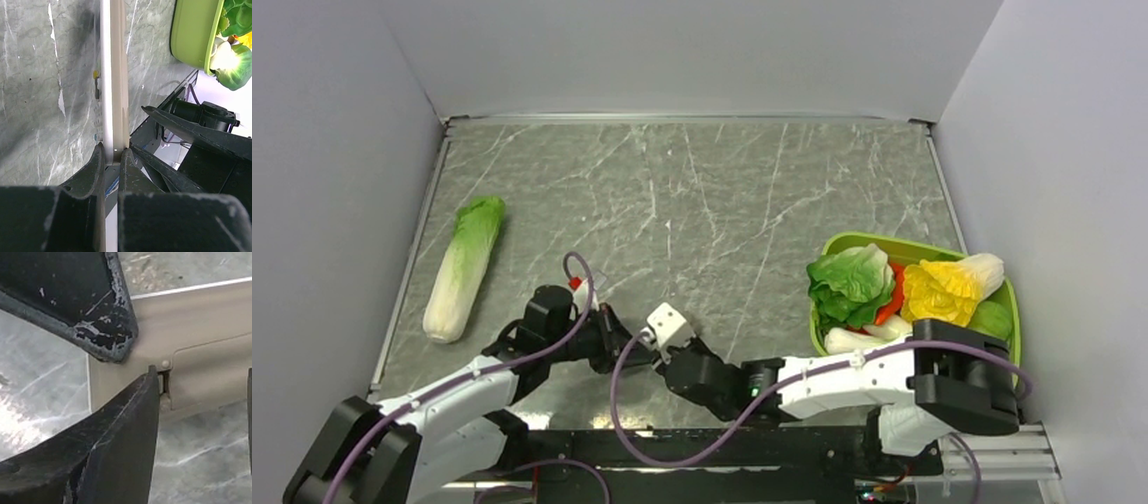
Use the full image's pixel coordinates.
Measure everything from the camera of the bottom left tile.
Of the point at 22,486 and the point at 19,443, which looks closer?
the point at 22,486

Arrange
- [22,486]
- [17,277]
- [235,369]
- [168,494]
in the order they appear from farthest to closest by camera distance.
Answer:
1. [168,494]
2. [235,369]
3. [17,277]
4. [22,486]

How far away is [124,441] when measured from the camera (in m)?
0.106

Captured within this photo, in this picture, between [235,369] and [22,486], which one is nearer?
[22,486]

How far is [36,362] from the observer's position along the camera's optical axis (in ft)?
0.724

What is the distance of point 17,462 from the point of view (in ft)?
0.286

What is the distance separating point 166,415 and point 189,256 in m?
0.089

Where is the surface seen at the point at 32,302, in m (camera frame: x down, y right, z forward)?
(-0.020, -0.024, 0.130)

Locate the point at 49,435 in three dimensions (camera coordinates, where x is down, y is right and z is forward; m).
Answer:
(0.024, -0.032, 0.219)

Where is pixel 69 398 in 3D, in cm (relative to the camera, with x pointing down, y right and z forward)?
(0.9, -2.4, 21.9)

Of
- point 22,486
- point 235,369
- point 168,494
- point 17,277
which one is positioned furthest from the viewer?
point 168,494

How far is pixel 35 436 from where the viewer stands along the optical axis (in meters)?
0.219

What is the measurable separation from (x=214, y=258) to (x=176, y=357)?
8.6 centimetres

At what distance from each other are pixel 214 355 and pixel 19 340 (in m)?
0.099

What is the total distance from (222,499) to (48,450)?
14.1 centimetres

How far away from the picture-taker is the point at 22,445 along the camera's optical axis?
22.0 cm

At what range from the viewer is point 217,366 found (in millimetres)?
162

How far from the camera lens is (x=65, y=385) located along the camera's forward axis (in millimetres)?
220

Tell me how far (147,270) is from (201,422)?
0.246ft

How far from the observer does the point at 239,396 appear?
173mm

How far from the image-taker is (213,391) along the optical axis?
0.546 ft
